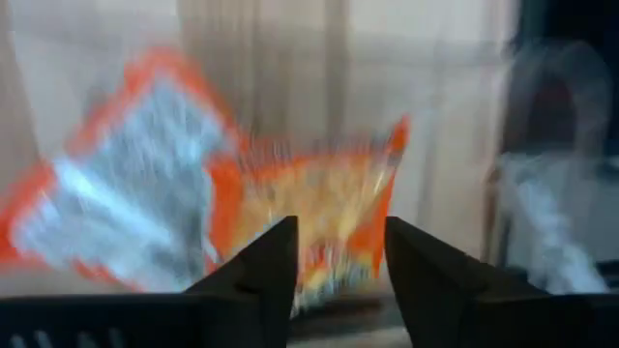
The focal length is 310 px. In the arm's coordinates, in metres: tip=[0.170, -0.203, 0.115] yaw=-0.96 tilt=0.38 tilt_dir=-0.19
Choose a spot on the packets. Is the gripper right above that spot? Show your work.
Packets: pixel (193, 193)
Where the gripper would land: (271, 184)
Gap right in the picture ~ -0.057 m
Gap up in the picture ~ 0.002 m
Picture right, in the arm's axes = (cos(yaw), sin(yaw)) = (cos(-0.96), sin(-0.96)) = (0.574, -0.819)
Picture up, in the arm's axes = (-sin(yaw), cos(yaw)) = (0.819, 0.574)
Move = gap right * picture right + gap up * picture up = -0.057 * (0.574, -0.819) + 0.002 * (0.819, 0.574) = (-0.031, 0.048) m
New position = tip + move = (0.170, -0.203) + (-0.031, 0.048) = (0.139, -0.155) m
Distance to move = sqrt((-0.031)**2 + 0.048**2) = 0.057 m
Lined up (within 0.02 m)? 0.057 >= 0.02, so no
